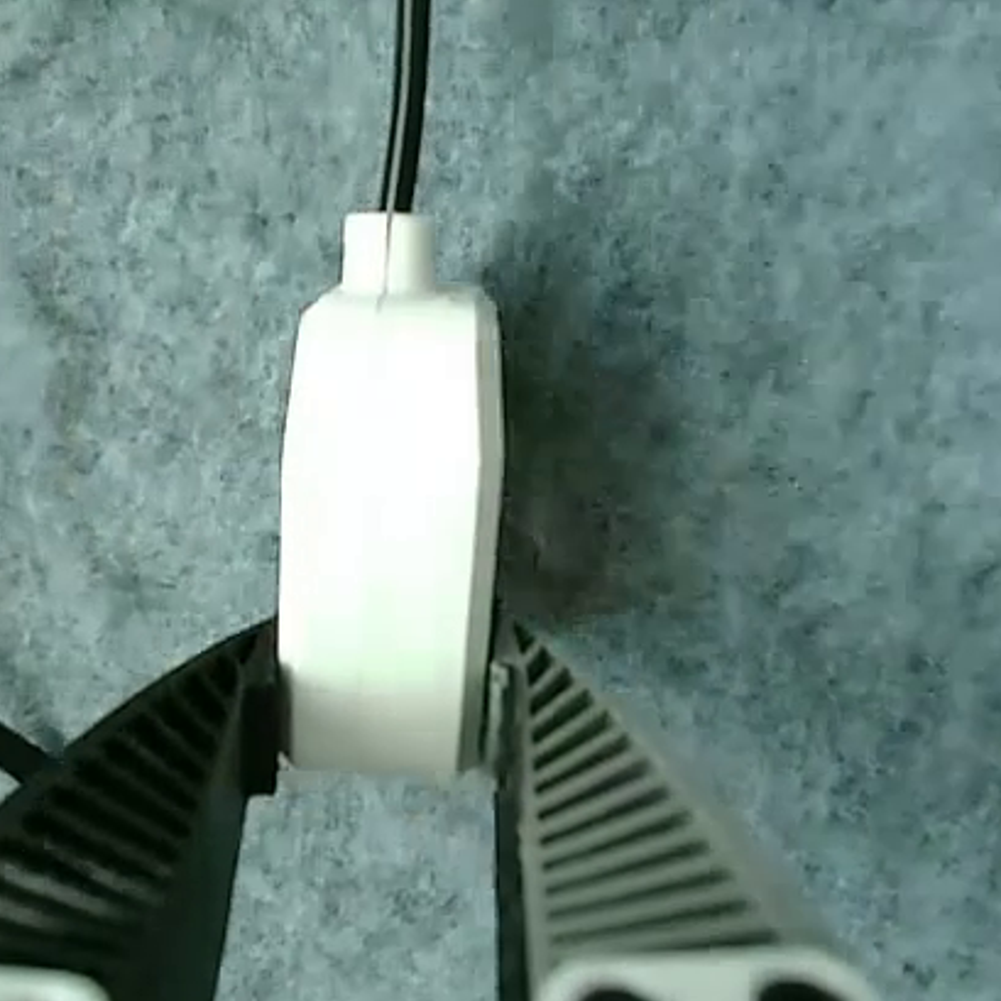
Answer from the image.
What does the white corded block measure across? Round it. Don't use digits.
two centimetres
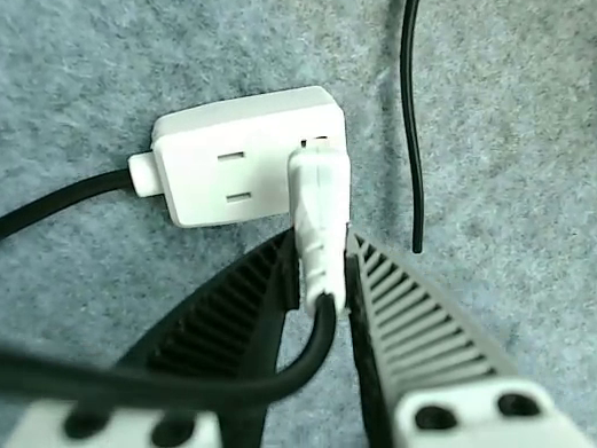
What does the white two-prong plug measure across? Round it. Don't use digits.
one centimetre
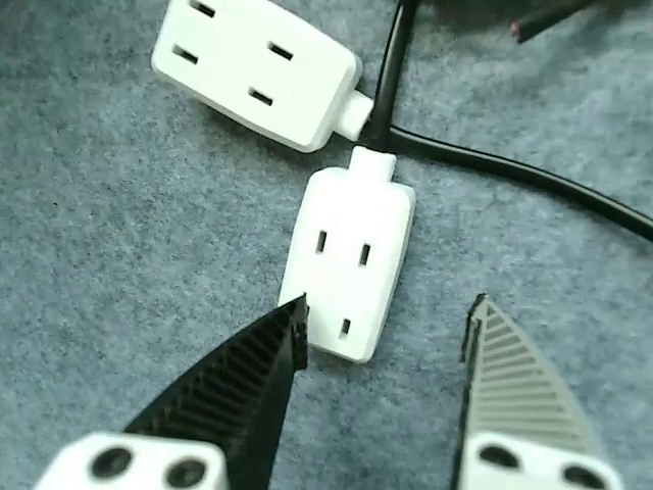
What does the white rectangular plastic outlet socket measure across? Round it. Don't use digits.
three centimetres
